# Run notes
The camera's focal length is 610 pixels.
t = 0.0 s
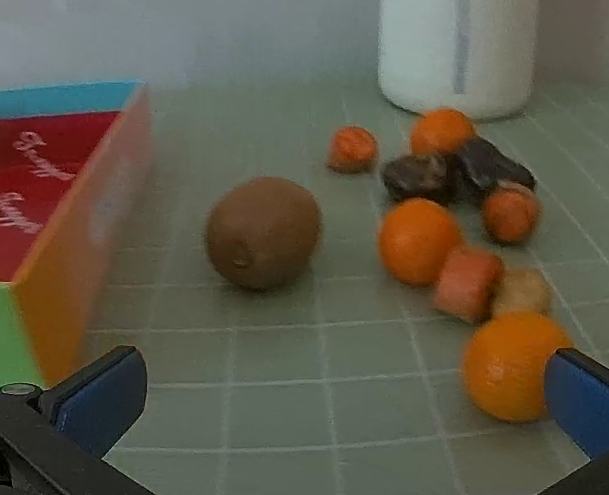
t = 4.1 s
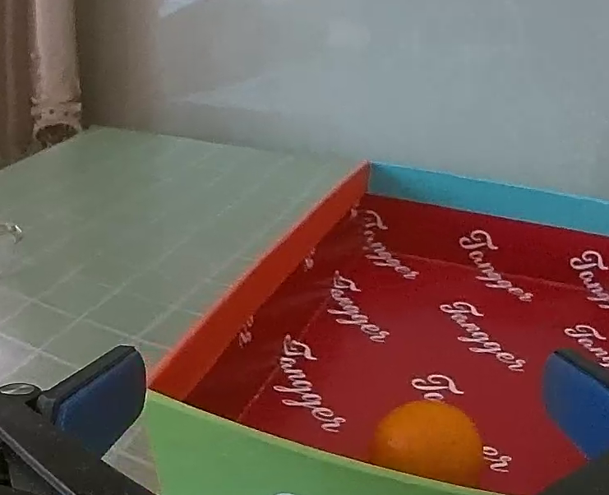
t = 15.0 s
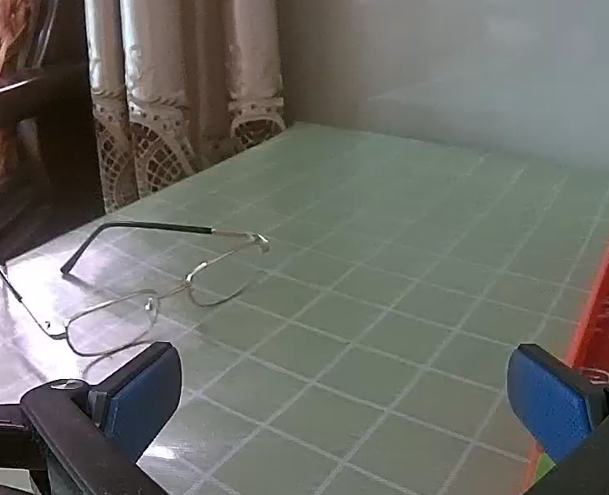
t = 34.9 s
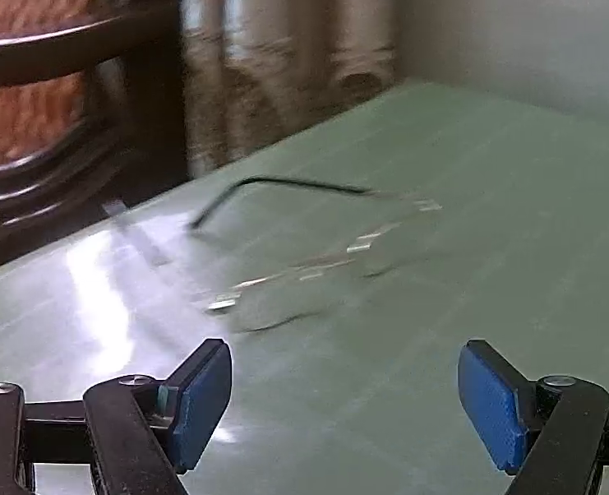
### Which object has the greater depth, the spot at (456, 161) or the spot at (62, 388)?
spot at (456, 161)

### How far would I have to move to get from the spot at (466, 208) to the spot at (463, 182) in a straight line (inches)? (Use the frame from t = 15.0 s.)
2.0

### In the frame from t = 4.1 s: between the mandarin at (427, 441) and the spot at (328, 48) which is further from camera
spot at (328, 48)

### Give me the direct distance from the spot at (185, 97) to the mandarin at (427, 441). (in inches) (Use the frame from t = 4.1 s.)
20.6

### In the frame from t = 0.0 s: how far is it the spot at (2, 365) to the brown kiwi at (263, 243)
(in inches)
4.6

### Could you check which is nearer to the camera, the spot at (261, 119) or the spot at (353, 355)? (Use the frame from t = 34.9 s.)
spot at (353, 355)

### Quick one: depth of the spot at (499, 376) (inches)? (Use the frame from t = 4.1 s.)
10.7

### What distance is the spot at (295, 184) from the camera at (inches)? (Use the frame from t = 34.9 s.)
14.9

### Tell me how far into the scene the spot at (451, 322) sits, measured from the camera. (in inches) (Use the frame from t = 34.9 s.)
10.1

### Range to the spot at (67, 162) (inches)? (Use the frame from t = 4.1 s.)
20.7

